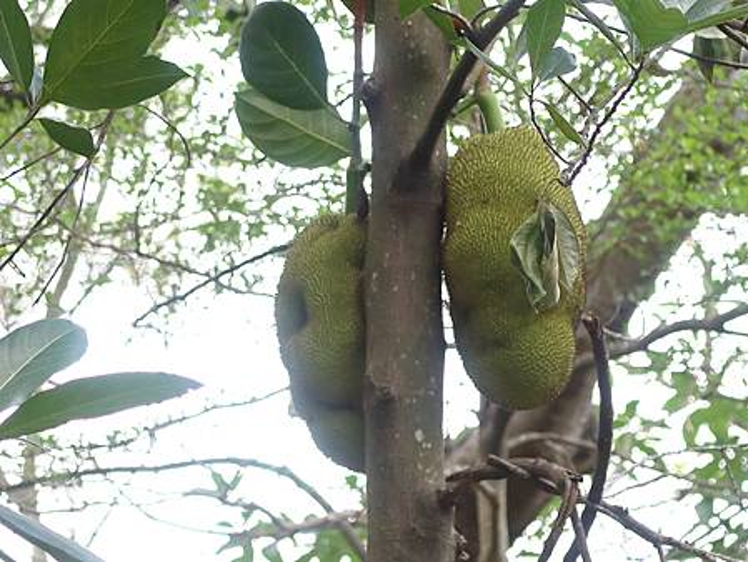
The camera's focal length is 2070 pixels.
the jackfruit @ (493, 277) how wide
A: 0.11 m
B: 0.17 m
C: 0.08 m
B
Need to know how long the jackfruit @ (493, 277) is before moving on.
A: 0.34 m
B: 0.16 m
A
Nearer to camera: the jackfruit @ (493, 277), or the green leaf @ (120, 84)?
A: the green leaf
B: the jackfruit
A
